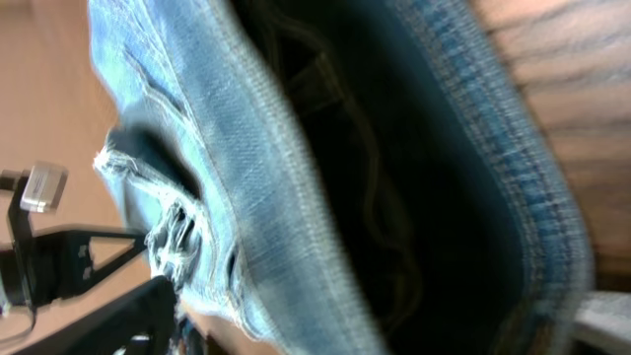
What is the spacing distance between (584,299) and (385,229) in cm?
4.5

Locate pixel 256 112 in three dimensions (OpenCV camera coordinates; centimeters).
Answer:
(-1.5, -1.7, 8.4)

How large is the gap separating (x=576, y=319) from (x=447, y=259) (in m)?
0.028

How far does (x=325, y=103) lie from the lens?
0.294ft

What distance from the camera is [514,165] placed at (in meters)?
0.066

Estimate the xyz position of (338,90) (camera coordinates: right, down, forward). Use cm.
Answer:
(0.7, -2.3, 8.6)

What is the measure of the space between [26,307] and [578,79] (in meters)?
0.388

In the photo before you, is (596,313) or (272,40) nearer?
(596,313)

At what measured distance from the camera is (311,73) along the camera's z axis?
0.088 metres

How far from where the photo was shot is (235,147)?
0.303 ft

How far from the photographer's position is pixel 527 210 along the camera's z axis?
0.067 metres

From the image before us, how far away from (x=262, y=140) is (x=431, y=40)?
0.047 m

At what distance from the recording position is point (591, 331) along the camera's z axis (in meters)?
0.068

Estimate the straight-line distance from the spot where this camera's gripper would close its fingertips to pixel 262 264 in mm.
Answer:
17

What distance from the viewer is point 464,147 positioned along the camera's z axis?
71 millimetres

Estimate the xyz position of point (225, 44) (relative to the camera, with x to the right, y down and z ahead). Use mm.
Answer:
(-23, -35, 84)

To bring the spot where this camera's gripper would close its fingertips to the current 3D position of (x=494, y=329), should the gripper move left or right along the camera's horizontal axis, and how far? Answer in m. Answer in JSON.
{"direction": "right", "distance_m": 0.043}

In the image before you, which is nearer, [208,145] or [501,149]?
[501,149]

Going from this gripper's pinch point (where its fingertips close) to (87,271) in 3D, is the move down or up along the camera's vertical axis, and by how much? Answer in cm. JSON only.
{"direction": "down", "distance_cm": 5.8}

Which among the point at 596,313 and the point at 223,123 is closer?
the point at 596,313

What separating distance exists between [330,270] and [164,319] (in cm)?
4.8

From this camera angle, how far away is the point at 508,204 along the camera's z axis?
6.9cm

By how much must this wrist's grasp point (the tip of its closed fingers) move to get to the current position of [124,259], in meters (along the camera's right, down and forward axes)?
(-0.199, 0.054, 0.242)

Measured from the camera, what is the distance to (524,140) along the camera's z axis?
0.064 m
